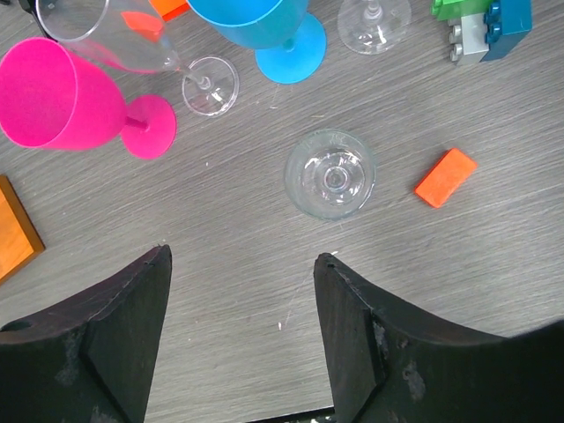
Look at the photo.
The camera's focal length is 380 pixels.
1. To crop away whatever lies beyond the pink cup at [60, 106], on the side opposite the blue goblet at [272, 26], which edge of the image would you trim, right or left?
Left.
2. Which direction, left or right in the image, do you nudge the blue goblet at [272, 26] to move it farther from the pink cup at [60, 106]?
Right.
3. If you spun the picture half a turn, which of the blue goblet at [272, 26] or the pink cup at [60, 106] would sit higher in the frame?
The pink cup.
